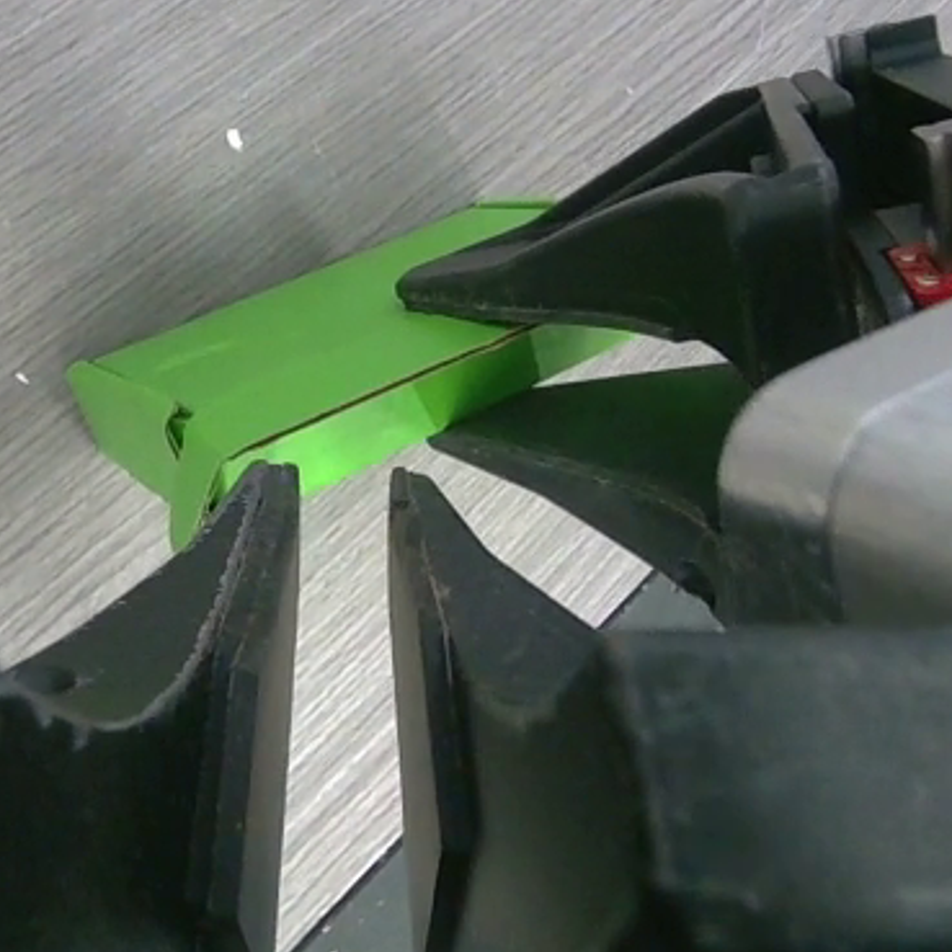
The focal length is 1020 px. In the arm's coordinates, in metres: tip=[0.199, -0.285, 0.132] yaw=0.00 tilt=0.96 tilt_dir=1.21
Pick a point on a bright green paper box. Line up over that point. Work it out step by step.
Bright green paper box: pixel (318, 375)
Where the gripper would land: (134, 437)
Gap right in the image ~ 0.013 m
Gap up in the image ~ 0.016 m
Image right, in the arm's axes = (cos(yaw), sin(yaw)) = (cos(0.00), sin(0.00)) = (1.000, 0.000)
Image up, in the arm's axes = (-sin(yaw), cos(yaw)) = (0.000, 1.000)
Move = gap right * image right + gap up * image up = 0.013 * (1.000, 0.000) + 0.016 * (0.000, 1.000) = (0.013, 0.016) m
New position = tip + move = (0.199, -0.285) + (0.013, 0.016) = (0.212, -0.269) m
Distance to move = sqrt(0.013**2 + 0.016**2) = 0.021 m
Lined up to begin with (within 0.02 m)? 0.021 >= 0.02, so no
